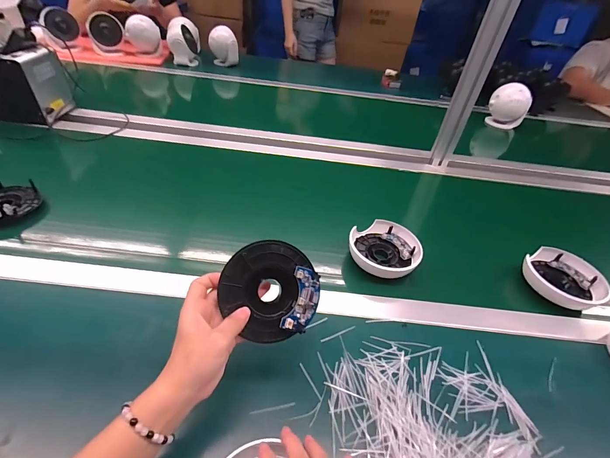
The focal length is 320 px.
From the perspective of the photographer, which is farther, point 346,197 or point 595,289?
point 346,197

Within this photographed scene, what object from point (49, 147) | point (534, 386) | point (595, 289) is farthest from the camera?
point (49, 147)

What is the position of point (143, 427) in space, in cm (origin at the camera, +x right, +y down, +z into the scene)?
(-12.4, 15.3, 24.3)

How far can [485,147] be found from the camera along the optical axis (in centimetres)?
117.9

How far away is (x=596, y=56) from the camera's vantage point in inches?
59.09

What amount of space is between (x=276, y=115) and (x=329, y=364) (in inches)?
91.41

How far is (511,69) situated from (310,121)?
4.833 ft

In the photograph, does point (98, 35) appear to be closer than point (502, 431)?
No

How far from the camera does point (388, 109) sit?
2.44 meters

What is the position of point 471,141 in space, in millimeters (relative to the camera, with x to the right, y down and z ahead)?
(632, -333, 1202)

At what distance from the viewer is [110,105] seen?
1.42 meters

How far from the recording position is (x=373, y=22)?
7.694 feet

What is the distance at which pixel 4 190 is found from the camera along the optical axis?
560mm

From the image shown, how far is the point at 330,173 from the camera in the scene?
108.4 centimetres

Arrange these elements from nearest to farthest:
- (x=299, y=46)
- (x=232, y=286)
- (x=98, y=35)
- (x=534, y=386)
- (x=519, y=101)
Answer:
(x=232, y=286)
(x=534, y=386)
(x=519, y=101)
(x=98, y=35)
(x=299, y=46)

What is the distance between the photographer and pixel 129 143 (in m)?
0.94

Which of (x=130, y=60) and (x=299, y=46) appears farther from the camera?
(x=299, y=46)

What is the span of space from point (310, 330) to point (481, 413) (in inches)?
8.63

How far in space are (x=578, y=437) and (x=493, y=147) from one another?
1045 mm

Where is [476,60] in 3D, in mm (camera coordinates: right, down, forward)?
(365, -359, 674)

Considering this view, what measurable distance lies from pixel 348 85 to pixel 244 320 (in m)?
2.22

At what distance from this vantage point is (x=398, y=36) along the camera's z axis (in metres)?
2.35

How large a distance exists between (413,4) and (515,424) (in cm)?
263.6
